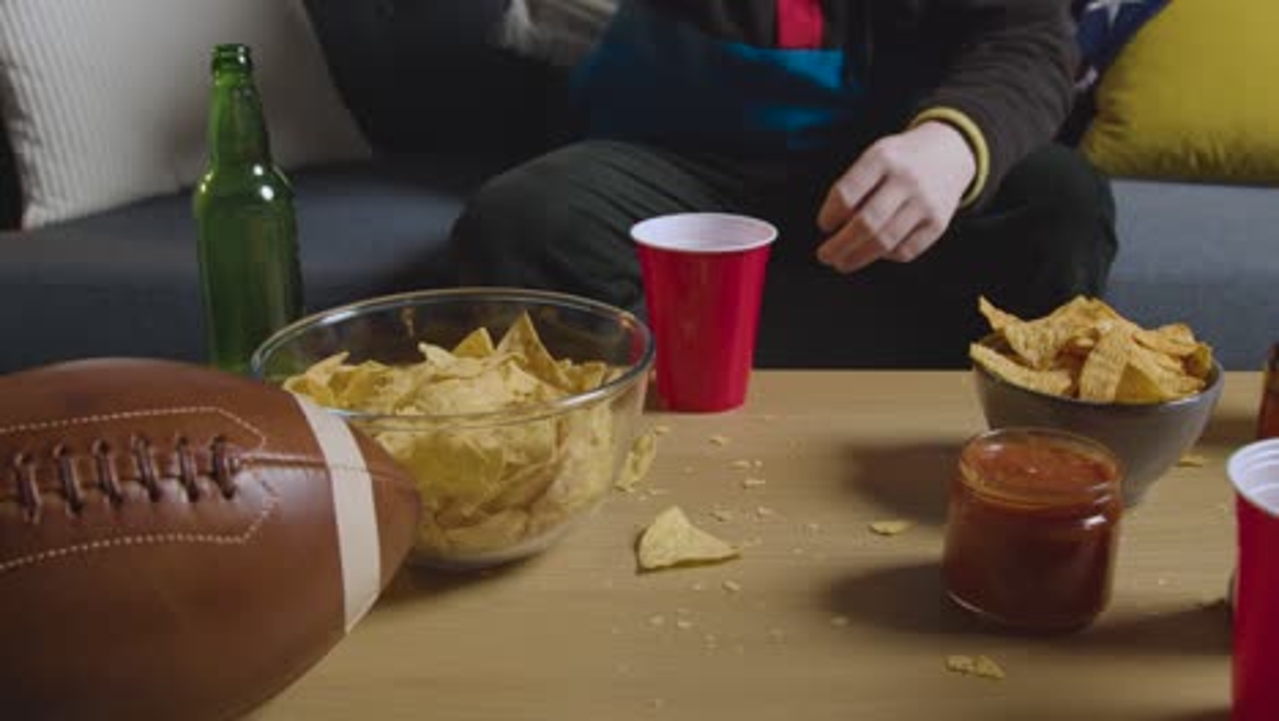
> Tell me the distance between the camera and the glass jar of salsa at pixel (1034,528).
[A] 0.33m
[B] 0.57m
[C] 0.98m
[C] 0.98m
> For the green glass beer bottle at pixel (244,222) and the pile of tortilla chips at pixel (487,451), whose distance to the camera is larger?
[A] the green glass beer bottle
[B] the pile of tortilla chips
[A] the green glass beer bottle
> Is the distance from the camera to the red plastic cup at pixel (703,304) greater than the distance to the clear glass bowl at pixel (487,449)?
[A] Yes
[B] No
[A] Yes
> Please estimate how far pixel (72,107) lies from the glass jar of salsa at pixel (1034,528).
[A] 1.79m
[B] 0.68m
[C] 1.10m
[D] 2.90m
[C] 1.10m
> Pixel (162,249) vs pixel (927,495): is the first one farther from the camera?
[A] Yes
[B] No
[A] Yes
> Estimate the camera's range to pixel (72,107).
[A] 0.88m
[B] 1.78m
[B] 1.78m
